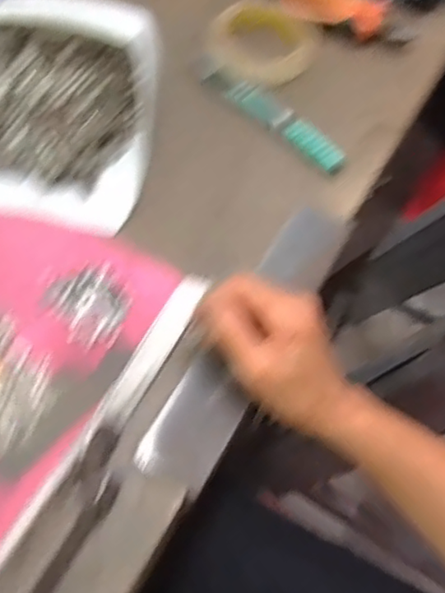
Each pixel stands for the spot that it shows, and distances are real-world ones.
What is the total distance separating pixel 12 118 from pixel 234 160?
0.188 metres

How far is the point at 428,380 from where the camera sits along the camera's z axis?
64.6 cm

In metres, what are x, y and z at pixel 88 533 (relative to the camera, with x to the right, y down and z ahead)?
(-0.081, 0.142, 0.381)

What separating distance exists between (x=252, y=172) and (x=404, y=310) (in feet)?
2.164

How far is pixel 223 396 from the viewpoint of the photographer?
43.8cm

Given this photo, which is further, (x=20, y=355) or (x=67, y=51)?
(x=67, y=51)

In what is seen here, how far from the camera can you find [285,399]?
406mm

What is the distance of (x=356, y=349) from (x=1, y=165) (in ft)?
3.003

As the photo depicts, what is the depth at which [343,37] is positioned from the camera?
1.964 feet

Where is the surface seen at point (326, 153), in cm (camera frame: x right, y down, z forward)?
(9.0, -12.4, 53.9)

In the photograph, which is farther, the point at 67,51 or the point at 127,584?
the point at 67,51

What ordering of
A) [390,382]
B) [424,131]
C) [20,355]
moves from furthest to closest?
[424,131] > [390,382] > [20,355]

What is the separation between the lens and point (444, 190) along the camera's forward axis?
123.6 centimetres

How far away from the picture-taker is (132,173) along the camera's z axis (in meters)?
0.504

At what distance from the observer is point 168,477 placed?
411 millimetres

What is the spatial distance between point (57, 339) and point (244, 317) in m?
0.134

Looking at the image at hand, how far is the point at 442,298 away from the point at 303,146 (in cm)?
60.4

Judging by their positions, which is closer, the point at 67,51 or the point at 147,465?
the point at 147,465

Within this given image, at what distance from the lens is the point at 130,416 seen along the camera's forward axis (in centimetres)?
41.4

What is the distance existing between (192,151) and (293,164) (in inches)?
3.50

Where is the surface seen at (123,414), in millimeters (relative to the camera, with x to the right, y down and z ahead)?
(-65, 77, 412)

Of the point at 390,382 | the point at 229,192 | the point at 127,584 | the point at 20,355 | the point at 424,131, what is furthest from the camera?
the point at 424,131

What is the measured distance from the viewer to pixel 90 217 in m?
0.488
